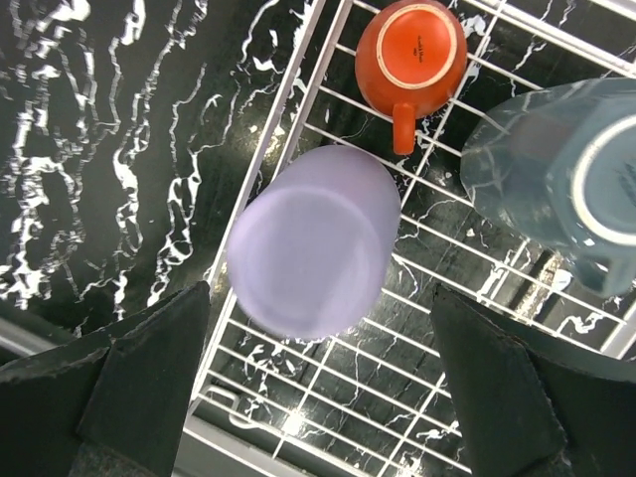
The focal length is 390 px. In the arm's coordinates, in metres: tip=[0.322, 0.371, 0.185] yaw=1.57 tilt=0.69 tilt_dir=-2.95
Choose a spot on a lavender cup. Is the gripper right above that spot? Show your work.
Lavender cup: pixel (312, 243)
Where the gripper would land: (317, 293)
Error right in the image ≈ 0.000 m
Error up in the image ≈ 0.020 m
Image right, in the arm's axes = (cos(yaw), sin(yaw)) = (cos(1.57), sin(1.57)) = (0.001, 1.000)
Image up, in the arm's axes = (-sin(yaw), cos(yaw)) = (-1.000, 0.001)
Move = error right * image right + error up * image up = 0.000 * (0.001, 1.000) + 0.020 * (-1.000, 0.001) = (-0.020, 0.000) m
Goal = tip + move = (0.322, 0.371) + (-0.020, 0.000) = (0.302, 0.371) m
Length of the move = sqrt((-0.020)^2 + 0.000^2) = 0.02000 m
Lined up (within 0.02 m)? 0.02000 >= 0.02, so no
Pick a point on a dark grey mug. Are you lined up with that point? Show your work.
Dark grey mug: pixel (567, 168)
Where the gripper would land: (317, 293)
Error right in the image ≈ 0.090 m
Error up in the image ≈ 0.046 m
Image right, in the arm's axes = (cos(yaw), sin(yaw)) = (cos(1.57), sin(1.57)) = (0.001, 1.000)
Image up, in the arm's axes = (-sin(yaw), cos(yaw)) = (-1.000, 0.001)
Move = error right * image right + error up * image up = 0.090 * (0.001, 1.000) + 0.046 * (-1.000, 0.001) = (-0.046, 0.090) m
Goal = tip + move = (0.322, 0.371) + (-0.046, 0.090) = (0.276, 0.461) m
Length of the move = sqrt((-0.046)^2 + 0.090^2) = 0.101 m
Lined up (within 0.02 m)? 0.101 >= 0.02, so no
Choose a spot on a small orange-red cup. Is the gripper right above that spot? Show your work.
Small orange-red cup: pixel (411, 55)
Where the gripper would land: (317, 293)
Error right in the image ≈ 0.037 m
Error up in the image ≈ 0.100 m
Image right, in the arm's axes = (cos(yaw), sin(yaw)) = (cos(1.57), sin(1.57)) = (0.001, 1.000)
Image up, in the arm's axes = (-sin(yaw), cos(yaw)) = (-1.000, 0.001)
Move = error right * image right + error up * image up = 0.037 * (0.001, 1.000) + 0.100 * (-1.000, 0.001) = (-0.100, 0.037) m
Goal = tip + move = (0.322, 0.371) + (-0.100, 0.037) = (0.222, 0.408) m
Length of the move = sqrt((-0.100)^2 + 0.037^2) = 0.107 m
Lined up (within 0.02 m)? 0.107 >= 0.02, so no
